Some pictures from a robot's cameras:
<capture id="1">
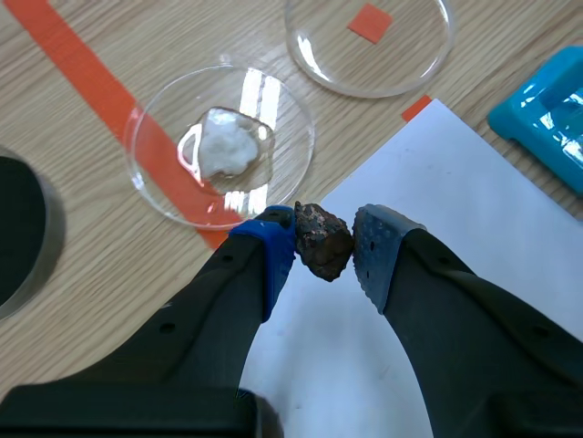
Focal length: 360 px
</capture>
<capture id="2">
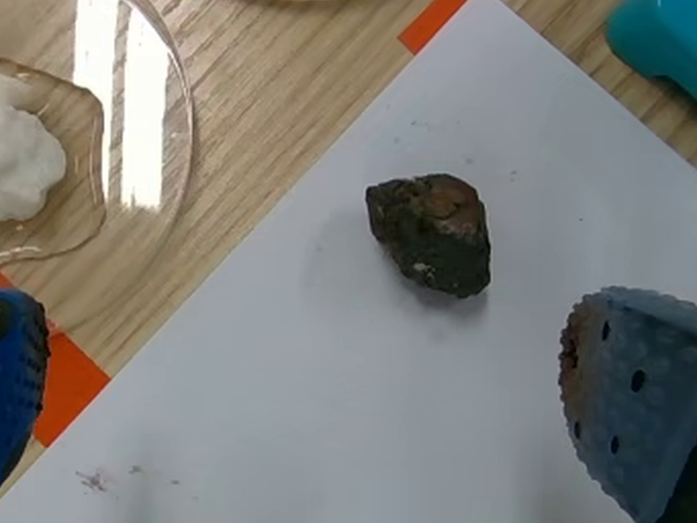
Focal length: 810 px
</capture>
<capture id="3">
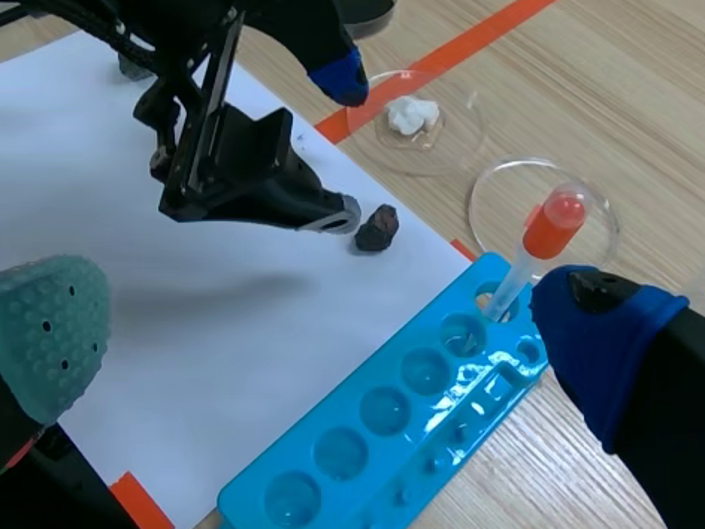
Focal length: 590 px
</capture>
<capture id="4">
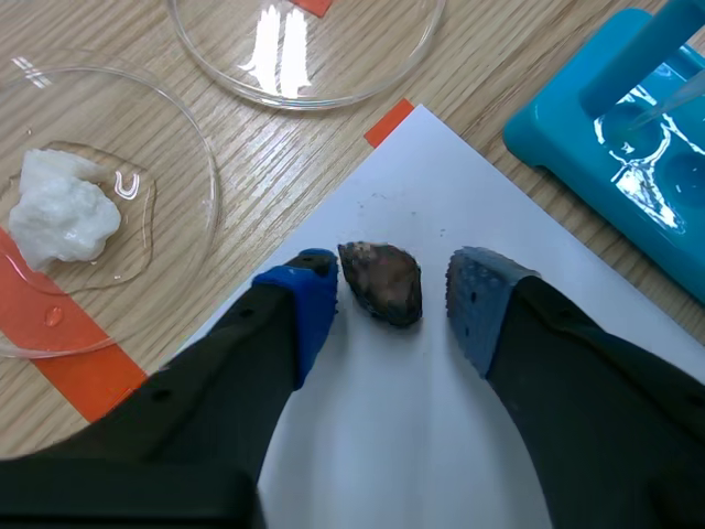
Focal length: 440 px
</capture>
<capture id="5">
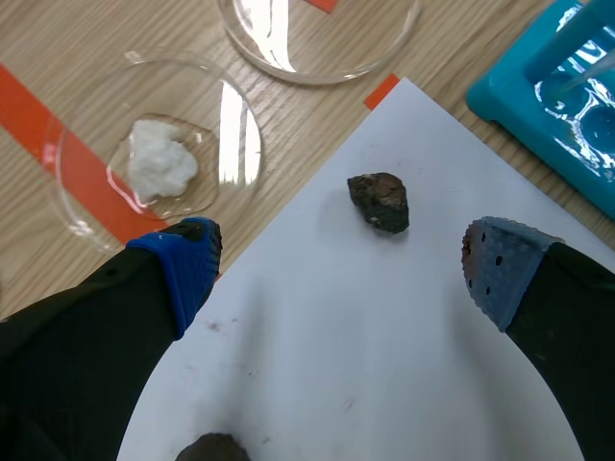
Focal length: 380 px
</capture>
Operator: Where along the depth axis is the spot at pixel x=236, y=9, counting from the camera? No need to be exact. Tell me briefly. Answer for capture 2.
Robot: Depth: 18 cm.
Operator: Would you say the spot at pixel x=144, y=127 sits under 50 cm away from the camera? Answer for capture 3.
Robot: yep
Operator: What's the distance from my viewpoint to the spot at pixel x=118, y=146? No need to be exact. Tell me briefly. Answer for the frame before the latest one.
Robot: About 13 cm.
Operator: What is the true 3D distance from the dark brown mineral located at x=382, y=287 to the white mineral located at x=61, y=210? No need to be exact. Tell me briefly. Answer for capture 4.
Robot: About 9 cm, straight-line.
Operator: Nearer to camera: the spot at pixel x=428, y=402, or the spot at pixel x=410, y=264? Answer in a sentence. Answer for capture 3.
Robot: It looks like the spot at pixel x=428, y=402 is nearer.
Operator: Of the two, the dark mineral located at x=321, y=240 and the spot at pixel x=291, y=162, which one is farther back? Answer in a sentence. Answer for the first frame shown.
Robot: The spot at pixel x=291, y=162 sits farther back.
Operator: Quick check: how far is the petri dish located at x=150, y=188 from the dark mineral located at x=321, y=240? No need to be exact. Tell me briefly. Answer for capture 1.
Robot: Looks like 10 cm.
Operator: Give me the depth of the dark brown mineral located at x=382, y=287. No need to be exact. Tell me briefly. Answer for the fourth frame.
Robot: 12 cm or so.
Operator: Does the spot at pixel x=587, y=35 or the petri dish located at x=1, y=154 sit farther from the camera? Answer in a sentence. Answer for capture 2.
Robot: That would be the spot at pixel x=587, y=35.
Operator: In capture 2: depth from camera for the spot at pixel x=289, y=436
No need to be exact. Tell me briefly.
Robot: Roughly 16 cm from the viewpoint.
